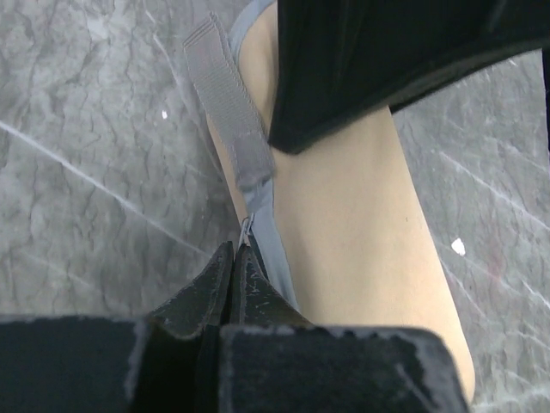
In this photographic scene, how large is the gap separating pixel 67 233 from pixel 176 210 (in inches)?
1.98

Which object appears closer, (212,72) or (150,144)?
(212,72)

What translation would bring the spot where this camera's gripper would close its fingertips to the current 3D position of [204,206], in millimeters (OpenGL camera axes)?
(-20, 18, -36)

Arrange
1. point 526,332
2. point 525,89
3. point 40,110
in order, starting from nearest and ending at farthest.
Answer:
point 40,110 → point 526,332 → point 525,89

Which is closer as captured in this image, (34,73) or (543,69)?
(34,73)

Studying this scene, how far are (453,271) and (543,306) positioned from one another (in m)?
0.07

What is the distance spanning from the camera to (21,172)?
0.16 metres

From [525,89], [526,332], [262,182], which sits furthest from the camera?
[525,89]

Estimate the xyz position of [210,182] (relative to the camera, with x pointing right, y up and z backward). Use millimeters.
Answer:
(-33, 12, -188)

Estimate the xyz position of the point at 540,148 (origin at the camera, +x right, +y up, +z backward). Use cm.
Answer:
(17.9, 3.9, -26.0)

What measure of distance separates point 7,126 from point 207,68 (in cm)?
9.9

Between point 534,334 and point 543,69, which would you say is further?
point 543,69

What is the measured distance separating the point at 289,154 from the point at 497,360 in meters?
0.17

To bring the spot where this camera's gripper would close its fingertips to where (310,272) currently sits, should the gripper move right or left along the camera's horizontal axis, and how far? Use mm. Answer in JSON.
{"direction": "right", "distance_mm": 28}

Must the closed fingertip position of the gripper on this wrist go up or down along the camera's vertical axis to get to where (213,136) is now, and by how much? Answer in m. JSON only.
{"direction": "up", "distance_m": 0.051}

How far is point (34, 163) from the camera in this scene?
16.5cm

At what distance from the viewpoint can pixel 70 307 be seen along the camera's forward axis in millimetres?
157

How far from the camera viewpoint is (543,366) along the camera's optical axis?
22.1cm

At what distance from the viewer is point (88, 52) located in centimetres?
18.4

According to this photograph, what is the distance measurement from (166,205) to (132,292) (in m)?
0.04

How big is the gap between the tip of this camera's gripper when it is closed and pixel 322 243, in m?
0.04

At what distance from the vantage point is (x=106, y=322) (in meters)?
0.03

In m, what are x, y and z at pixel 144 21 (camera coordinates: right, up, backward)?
(-0.071, 0.101, -0.197)

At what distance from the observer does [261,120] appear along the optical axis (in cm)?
14.9

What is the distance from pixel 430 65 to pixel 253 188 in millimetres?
78

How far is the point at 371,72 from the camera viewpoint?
111 millimetres

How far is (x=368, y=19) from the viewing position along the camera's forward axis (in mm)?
107
